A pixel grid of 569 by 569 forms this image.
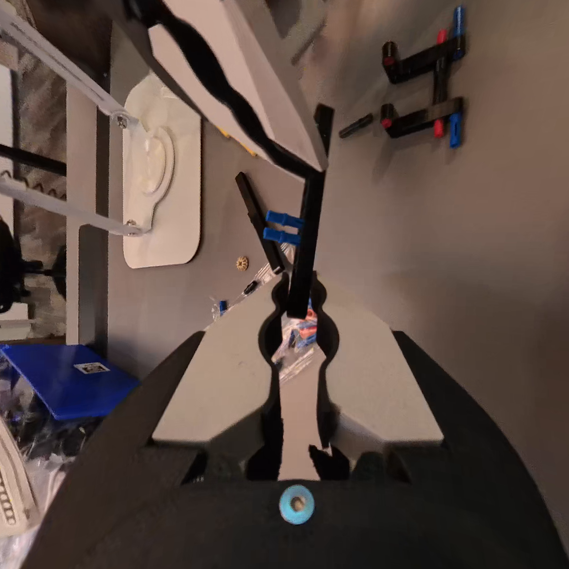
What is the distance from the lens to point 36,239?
10.175ft

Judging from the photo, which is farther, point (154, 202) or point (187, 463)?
point (154, 202)

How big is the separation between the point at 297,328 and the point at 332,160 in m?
0.125

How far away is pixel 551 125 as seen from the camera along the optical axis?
0.443 feet

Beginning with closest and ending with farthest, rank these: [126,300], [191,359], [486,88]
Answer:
1. [191,359]
2. [486,88]
3. [126,300]

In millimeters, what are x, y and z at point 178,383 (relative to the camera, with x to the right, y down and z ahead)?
(-28, 27, 76)

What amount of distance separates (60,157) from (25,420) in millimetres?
3230

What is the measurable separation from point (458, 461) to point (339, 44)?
255 mm

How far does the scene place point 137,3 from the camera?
0.138m

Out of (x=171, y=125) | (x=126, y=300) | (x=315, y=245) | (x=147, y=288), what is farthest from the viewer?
(x=126, y=300)

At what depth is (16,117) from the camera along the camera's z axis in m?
3.623

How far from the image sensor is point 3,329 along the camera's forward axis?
3008 millimetres

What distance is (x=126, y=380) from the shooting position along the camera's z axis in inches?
14.41

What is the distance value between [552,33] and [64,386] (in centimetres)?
46.7

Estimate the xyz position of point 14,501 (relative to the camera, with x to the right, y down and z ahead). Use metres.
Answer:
(-0.217, 0.177, 0.230)

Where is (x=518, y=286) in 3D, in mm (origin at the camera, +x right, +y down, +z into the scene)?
(118, 1, 138)

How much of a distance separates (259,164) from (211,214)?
0.072 m

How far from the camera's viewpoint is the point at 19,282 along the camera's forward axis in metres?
1.994

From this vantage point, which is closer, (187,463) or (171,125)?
(187,463)

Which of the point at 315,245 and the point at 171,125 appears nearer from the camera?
the point at 315,245

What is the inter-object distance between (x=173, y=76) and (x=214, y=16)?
0.058 meters

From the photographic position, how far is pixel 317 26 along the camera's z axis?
0.428 ft

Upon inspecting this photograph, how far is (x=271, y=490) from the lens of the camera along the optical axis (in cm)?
4.8
